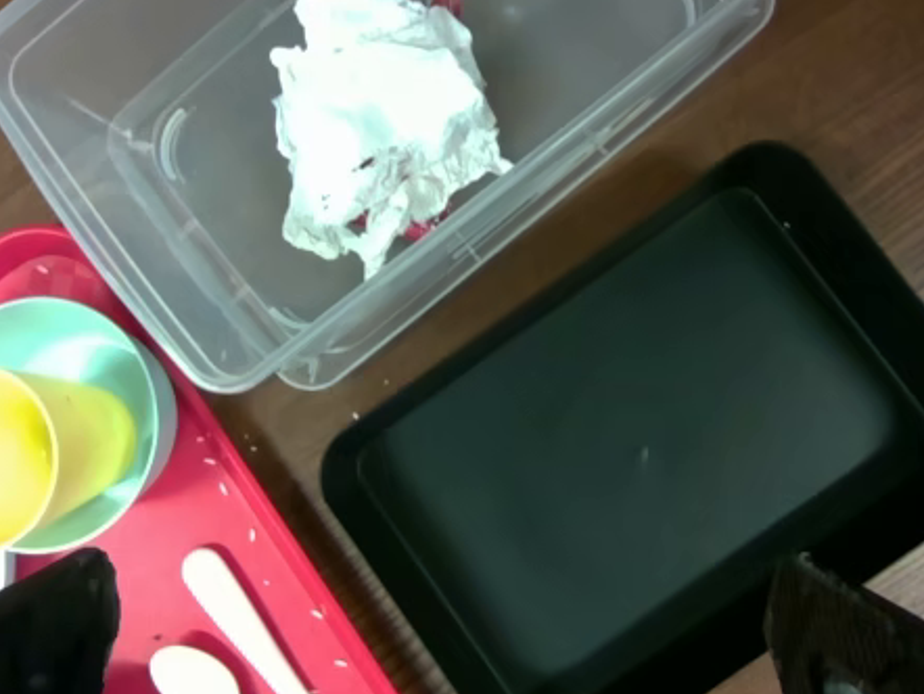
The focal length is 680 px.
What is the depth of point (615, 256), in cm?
34.5
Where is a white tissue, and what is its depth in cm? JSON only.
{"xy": [385, 118], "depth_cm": 31.5}
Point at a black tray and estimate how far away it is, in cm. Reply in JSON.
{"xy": [724, 410], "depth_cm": 34.0}
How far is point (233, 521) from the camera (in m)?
0.354
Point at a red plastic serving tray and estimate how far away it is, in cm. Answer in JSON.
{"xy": [203, 506], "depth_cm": 35.6}
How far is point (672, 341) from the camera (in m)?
0.343
